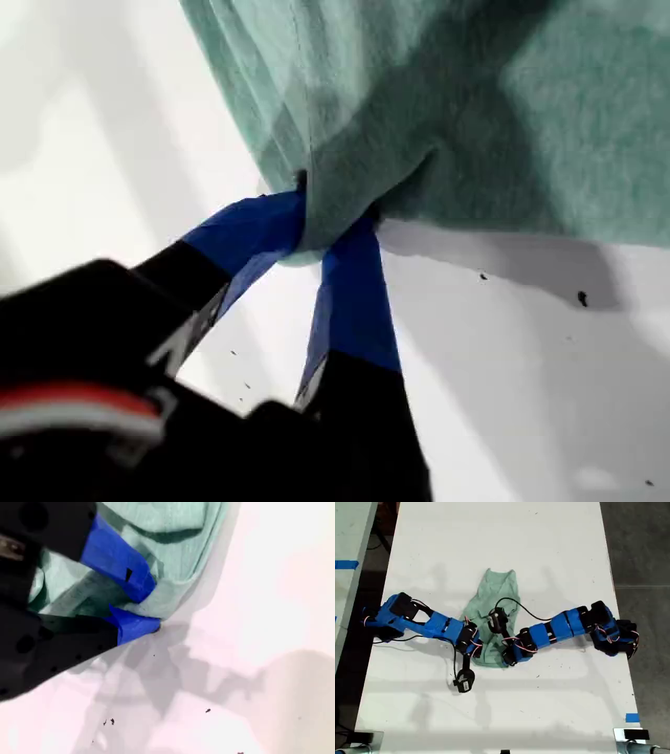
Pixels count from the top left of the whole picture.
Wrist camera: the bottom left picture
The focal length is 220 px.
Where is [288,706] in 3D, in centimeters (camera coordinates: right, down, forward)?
(4.8, 4.0, 10.1)

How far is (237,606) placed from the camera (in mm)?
112

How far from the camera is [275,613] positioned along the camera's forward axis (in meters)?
0.103

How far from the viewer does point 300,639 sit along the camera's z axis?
0.097 meters

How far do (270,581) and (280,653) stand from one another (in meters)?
0.036

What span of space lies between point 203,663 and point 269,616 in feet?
0.146

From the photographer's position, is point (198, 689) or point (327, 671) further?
point (198, 689)

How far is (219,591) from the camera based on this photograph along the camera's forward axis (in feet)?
0.385

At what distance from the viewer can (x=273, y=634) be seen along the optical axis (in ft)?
0.339

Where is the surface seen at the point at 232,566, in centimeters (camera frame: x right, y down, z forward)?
(2.7, -3.1, 11.3)

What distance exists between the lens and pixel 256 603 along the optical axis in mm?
107

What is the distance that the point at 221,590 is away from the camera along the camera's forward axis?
0.383 feet

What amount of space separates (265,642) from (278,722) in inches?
1.55

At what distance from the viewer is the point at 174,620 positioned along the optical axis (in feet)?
0.441

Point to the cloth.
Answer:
(172, 533)

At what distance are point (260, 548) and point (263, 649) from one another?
5.1cm
